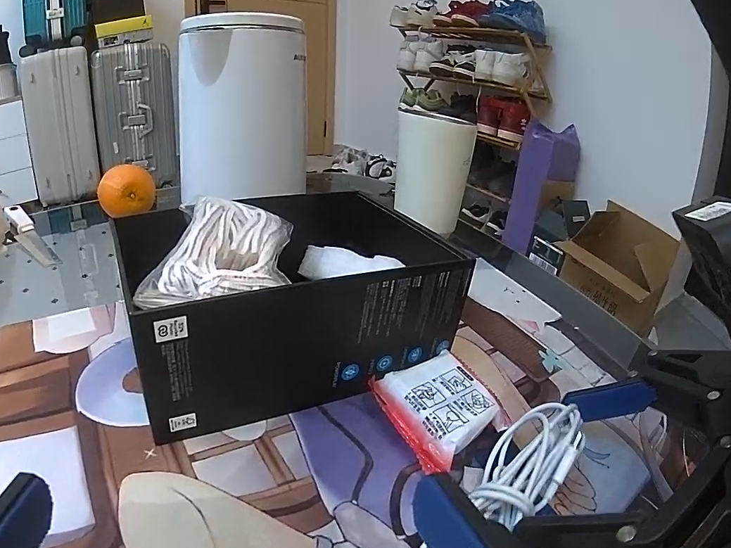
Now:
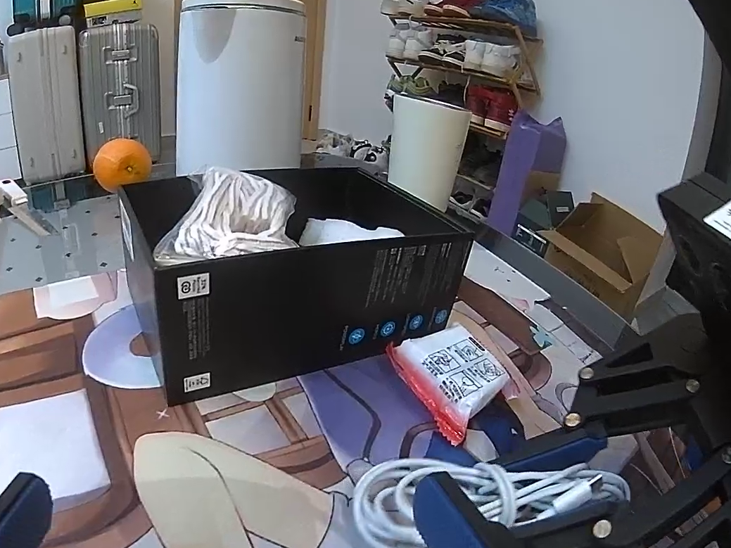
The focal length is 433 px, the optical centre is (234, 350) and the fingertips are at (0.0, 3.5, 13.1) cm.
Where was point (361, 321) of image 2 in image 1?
[354, 356]
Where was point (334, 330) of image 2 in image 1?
[326, 367]
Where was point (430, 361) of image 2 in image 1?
[413, 396]
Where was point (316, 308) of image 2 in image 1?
[305, 345]
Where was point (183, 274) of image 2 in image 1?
[160, 317]
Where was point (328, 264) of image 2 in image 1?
[316, 301]
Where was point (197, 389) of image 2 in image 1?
[183, 429]
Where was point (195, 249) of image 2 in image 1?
[179, 288]
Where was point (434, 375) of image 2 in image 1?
[417, 410]
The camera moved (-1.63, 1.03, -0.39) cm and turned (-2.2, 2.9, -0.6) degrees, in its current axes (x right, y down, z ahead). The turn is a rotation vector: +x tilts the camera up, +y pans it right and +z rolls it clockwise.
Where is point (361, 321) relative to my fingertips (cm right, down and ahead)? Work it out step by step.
Same point in image 1: (354, 356)
Lens distortion: small
With the camera's turn undone = (354, 356) rotated by (2.2, -2.9, 0.6) degrees = (331, 341)
Disparity in x = 331 - 361 = -30 px
Pixels from centre = 331 - 234 = 97 px
Depth = (focal length * move right - pixels from centre * move ahead) / disparity = (433 * (-1.63) - 97 * (-0.39)) / (-30) = (-705.79 - (-37.83)) / (-30) = -667.96 / (-30) = 22.3 cm
Right of the camera: about 6.7 cm
Down from the camera: about -1.5 cm
Offset = (right, down, depth) - fingertips = (6.7, -1.5, 22.3) - (0.0, 3.5, 13.1) = (6.7, -5.0, 9.2) cm
Between the fingers? no
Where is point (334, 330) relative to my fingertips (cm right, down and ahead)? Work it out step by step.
Same point in image 1: (326, 367)
Lens distortion: small
With the camera's turn undone = (326, 367) rotated by (2.2, -2.9, 0.6) degrees = (303, 351)
Disparity in x = 303 - 334 = -31 px
Pixels from centre = 303 - 234 = 69 px
Depth = (focal length * move right - pixels from centre * move ahead) / disparity = (433 * (-1.63) - 69 * (-0.39)) / (-31) = (-705.79 - (-26.91)) / (-31) = -678.88 / (-31) = 21.9 cm
Right of the camera = (x - centre x) * depth / focal length = (334 - 234) * 21.9 / 433 = 5.1 cm
Down from the camera = (y - centre y) * depth / focal length = (330 - 350) * 21.9 / 433 = -1.0 cm
Offset = (right, down, depth) - fingertips = (5.1, -1.0, 21.9) - (0.0, 3.5, 13.1) = (5.1, -4.5, 8.8) cm
Between the fingers? no
